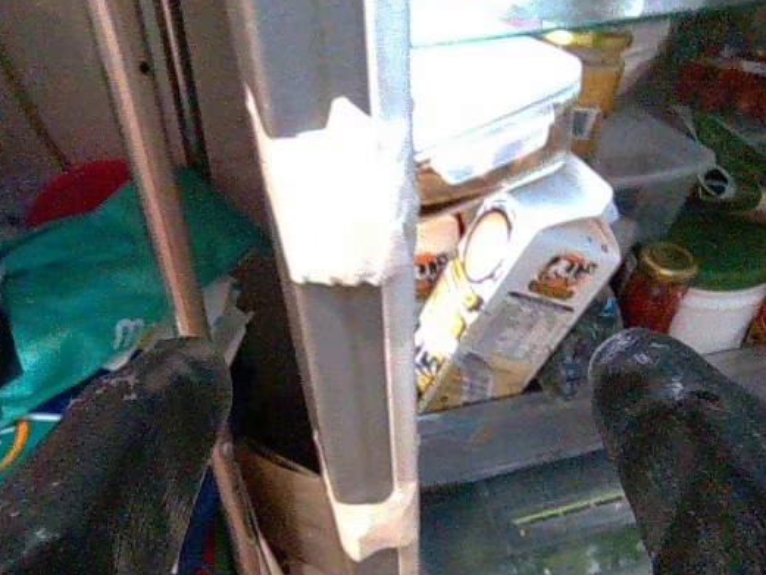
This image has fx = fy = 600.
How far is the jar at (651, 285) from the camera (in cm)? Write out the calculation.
Physical size ~ 3.6 cm
Endpoints: (631, 276), (681, 298)
Apparent size = sqrt((681 - 631)**2 + (298 - 276)**2) = 55 px
Depth = focal length * physical size / apparent size = 600 * 3.6 / 55 = 39.3 cm
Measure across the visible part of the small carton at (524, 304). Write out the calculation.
Physical size ~ 8.6 cm
Endpoints: (457, 252), (564, 335)
Apparent size = sqrt((564 - 457)**2 + (335 - 252)**2) = 135 px
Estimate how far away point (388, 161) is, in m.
0.136
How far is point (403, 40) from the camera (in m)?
0.122
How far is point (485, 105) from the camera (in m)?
0.310
